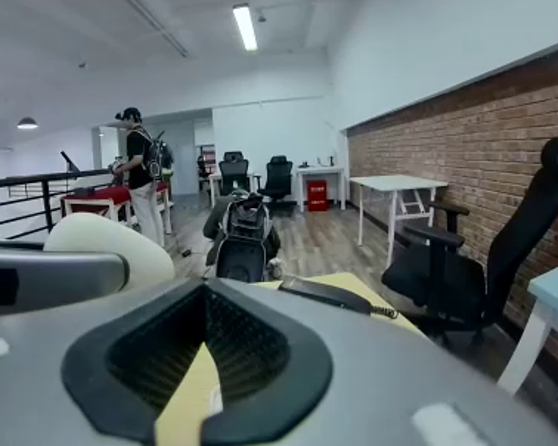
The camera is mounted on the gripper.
<question>Please compare the soap located at (x=108, y=247) and the point at (x=247, y=95) and say which is nearer to the camera.</question>
<answer>the soap located at (x=108, y=247)</answer>
<question>For this image, determine the depth of the point at (x=56, y=110). Report lengths in feet. Round it.</question>
<answer>11ft</answer>
<question>what's the real distance the soap located at (x=108, y=247) to the point at (x=350, y=110)
Report lengths in feet. Round it.</question>
<answer>13ft</answer>
<question>Is it the point at (x=291, y=188) or the point at (x=350, y=110) that's closer to the camera?</question>
<answer>the point at (x=350, y=110)</answer>
<question>Range to the point at (x=202, y=211)? Report lengths in feet. Round it.</question>
<answer>14ft</answer>
<question>What's the depth to the point at (x=291, y=207)? Report lengths in feet. Round it.</question>
<answer>15ft</answer>
<question>What's the length of the vector from the point at (x=56, y=110) to the point at (x=202, y=211)? Report lengths in feet. Round it.</question>
<answer>16ft</answer>
